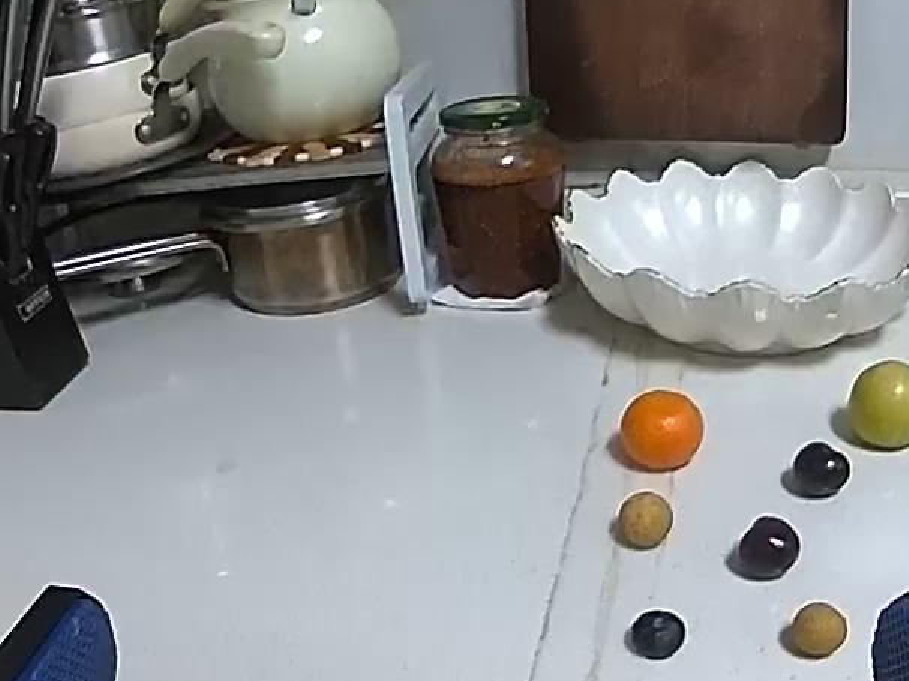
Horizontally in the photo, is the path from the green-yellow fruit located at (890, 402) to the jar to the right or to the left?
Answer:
Left
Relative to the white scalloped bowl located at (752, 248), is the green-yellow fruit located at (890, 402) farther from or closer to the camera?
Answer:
Closer
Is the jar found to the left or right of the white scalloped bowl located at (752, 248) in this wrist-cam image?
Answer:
Left
